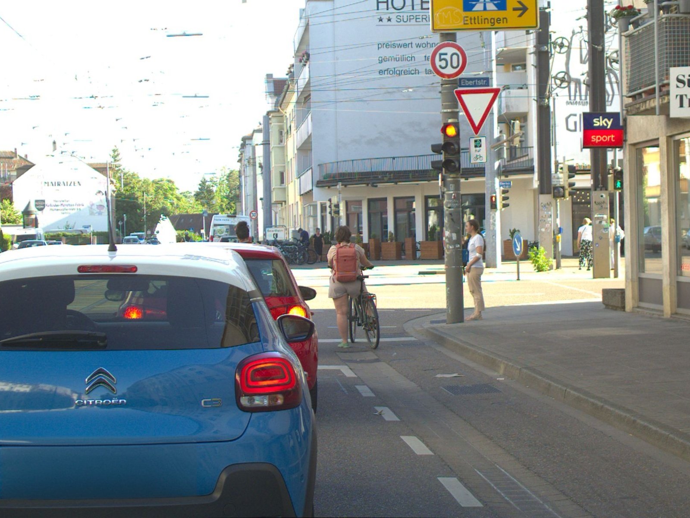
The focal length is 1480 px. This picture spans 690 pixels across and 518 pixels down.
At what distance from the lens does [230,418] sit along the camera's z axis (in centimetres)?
563

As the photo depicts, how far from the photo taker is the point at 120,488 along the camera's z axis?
5502 millimetres

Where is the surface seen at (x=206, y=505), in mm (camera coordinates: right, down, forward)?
(-518, 915, 5523)

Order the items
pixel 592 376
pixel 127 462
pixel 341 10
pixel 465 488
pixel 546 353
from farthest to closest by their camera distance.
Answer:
pixel 341 10 > pixel 546 353 > pixel 592 376 > pixel 465 488 > pixel 127 462

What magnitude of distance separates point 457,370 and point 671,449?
261 inches

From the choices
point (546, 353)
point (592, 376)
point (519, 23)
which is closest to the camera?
point (592, 376)

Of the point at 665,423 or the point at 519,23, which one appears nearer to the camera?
the point at 665,423

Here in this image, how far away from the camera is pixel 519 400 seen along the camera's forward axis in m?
13.5

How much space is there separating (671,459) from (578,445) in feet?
3.10

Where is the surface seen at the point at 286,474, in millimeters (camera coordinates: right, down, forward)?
(-222, 818, 5661)

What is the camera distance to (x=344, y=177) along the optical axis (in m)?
73.9

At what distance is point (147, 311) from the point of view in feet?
18.7

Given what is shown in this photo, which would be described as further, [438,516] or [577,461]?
[577,461]

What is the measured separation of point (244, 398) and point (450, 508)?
9.88 ft

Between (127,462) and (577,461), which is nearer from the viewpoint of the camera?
(127,462)

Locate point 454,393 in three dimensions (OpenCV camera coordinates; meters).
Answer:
(1.07, 1.31, 14.49)

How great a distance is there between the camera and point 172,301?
5801 millimetres

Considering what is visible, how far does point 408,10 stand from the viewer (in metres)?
73.9

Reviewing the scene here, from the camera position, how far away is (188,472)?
5589 millimetres

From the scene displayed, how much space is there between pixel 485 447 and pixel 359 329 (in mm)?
9531

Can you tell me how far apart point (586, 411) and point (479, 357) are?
546 centimetres

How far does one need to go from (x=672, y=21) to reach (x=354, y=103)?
55.0 metres

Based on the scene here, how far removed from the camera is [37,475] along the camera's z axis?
5.36m
